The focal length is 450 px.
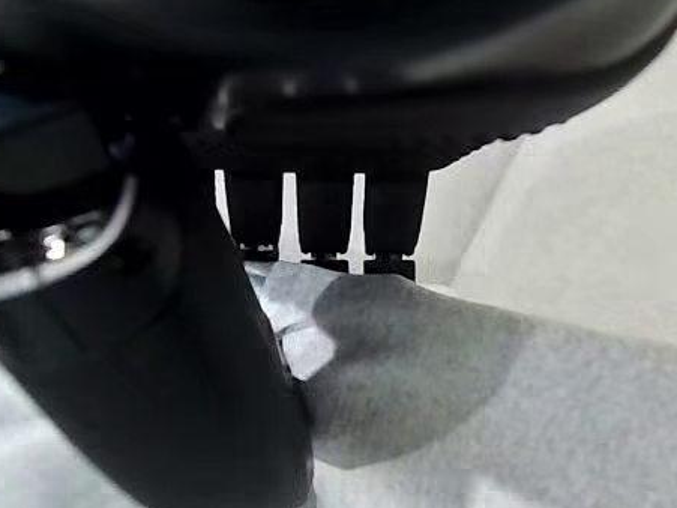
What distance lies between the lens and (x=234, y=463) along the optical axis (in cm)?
6.9

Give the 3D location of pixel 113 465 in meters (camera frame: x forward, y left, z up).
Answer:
(0.061, 0.033, -0.031)

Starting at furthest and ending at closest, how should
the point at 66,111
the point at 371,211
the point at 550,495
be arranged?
the point at 371,211
the point at 550,495
the point at 66,111

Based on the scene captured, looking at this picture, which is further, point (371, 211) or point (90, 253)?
point (371, 211)

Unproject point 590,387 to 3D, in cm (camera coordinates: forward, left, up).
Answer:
(9.0, -4.7, -2.5)

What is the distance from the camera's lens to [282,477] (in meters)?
0.08

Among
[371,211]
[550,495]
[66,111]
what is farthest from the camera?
[371,211]

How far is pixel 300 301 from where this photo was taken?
0.11m

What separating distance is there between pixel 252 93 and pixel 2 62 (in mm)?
26

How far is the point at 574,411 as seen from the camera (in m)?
0.09

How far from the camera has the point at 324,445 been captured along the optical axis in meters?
0.10

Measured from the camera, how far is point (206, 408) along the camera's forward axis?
60 millimetres

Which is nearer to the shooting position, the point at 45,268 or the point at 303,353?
the point at 45,268

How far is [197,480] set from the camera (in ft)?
0.22

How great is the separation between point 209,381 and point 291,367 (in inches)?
1.80

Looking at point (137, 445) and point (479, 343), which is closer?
point (137, 445)

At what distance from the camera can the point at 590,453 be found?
79mm

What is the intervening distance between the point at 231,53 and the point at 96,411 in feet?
0.15

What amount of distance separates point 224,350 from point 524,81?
53 millimetres

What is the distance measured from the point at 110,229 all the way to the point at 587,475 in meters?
0.08

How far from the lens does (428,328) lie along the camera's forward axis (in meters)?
0.10

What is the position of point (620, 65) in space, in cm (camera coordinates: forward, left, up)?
(7.4, -4.1, 2.7)
